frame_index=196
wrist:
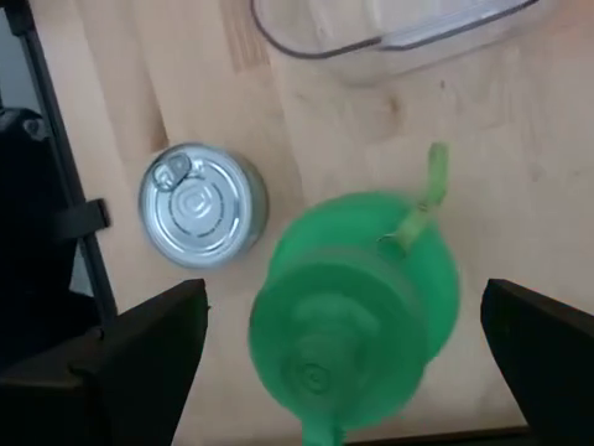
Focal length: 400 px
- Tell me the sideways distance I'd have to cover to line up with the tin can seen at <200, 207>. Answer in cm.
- left by 7.8 centimetres
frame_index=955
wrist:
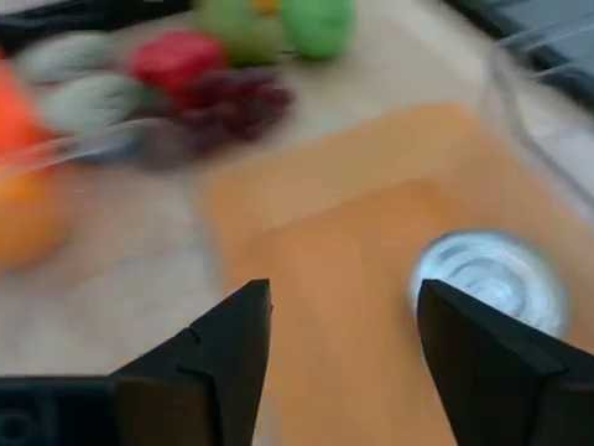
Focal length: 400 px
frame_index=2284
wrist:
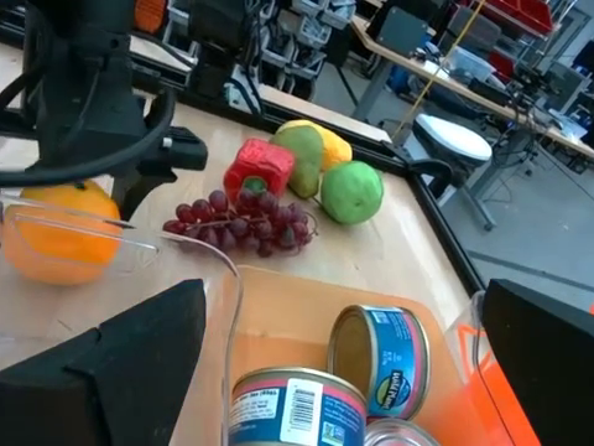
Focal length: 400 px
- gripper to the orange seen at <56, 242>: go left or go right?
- left
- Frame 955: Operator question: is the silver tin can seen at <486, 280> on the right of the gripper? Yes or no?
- yes
